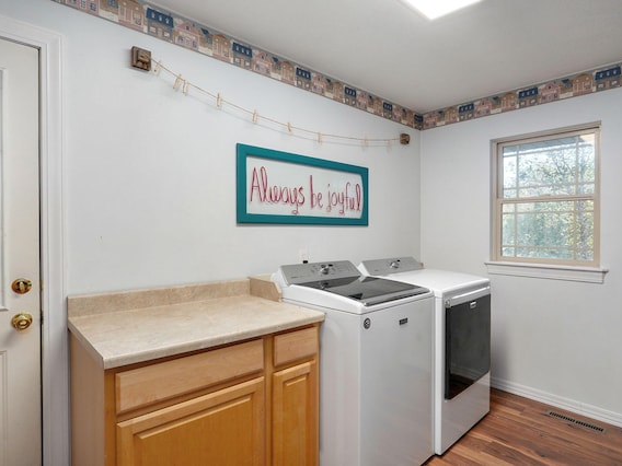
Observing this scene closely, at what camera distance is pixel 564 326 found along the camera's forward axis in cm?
264

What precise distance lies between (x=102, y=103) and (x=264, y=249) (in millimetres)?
1135

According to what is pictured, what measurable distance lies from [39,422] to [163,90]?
1.59 m

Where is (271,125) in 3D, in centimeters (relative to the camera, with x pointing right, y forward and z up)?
(-25, 231, 68)

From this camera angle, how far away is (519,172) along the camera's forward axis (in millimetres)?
2952

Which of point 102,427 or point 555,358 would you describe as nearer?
point 102,427

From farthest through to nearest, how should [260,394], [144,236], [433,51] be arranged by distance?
[433,51]
[144,236]
[260,394]

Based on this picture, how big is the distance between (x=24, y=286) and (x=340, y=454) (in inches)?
61.1

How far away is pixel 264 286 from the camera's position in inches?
81.8

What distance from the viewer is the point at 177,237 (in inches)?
75.5

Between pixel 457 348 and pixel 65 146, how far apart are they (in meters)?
2.26

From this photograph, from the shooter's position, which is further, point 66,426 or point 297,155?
point 297,155

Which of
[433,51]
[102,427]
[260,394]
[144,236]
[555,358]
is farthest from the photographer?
[555,358]

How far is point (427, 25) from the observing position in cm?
195

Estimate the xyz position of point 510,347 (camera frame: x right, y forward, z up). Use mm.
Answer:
(1585, 2906, -907)

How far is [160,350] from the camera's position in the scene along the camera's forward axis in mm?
1201

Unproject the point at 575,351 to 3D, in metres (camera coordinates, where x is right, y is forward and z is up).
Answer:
(1.88, 2.60, -0.84)

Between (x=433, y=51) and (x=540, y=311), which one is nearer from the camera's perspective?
(x=433, y=51)

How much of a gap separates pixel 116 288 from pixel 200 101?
3.46 feet

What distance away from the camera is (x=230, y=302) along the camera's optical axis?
196cm

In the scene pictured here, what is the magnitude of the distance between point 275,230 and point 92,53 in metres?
1.29

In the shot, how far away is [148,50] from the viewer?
1.79 m

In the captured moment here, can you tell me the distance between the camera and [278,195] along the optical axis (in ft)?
7.70
